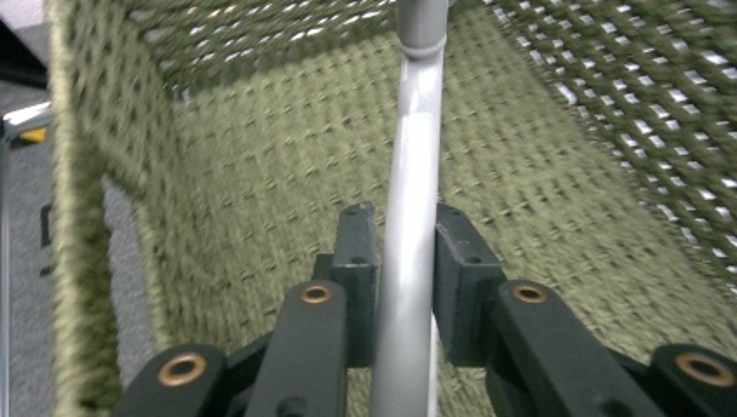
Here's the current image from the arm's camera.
**Question:** How long would a straight line from the bar at (412, 174) to the spot at pixel (609, 157) be?
**Answer:** About 7.3 inches.

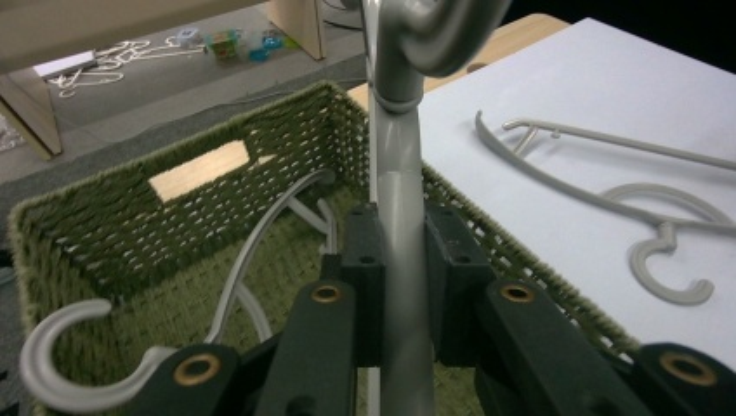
**Question:** How long would a straight line from the basket at (209, 144) to the spot at pixel (94, 250) be?
**Answer:** About 4.8 inches.

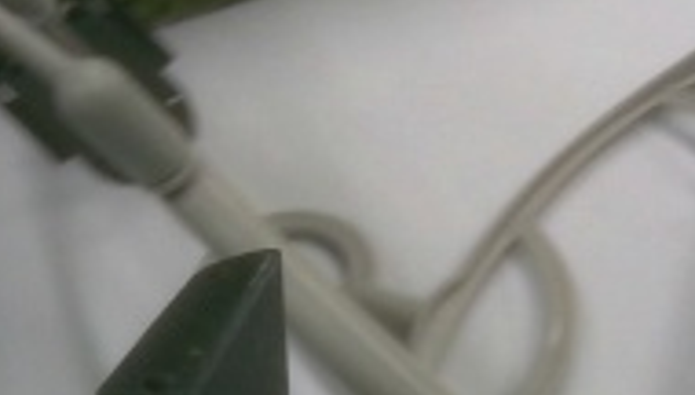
**Question:** How long would a straight line from the spot at pixel (53, 356) to the spot at pixel (367, 268) be?
**Answer:** About 4.3 inches.

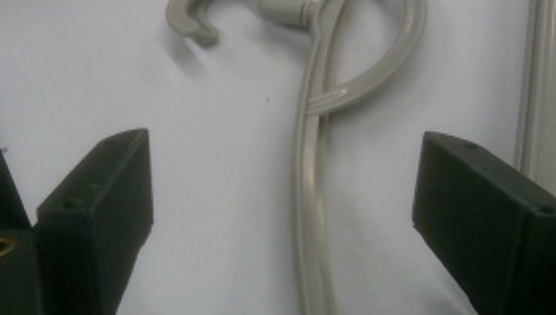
**Question:** How long would a straight line from the spot at pixel (34, 268) to the spot at pixel (188, 138) be?
**Answer:** About 6.1 inches.

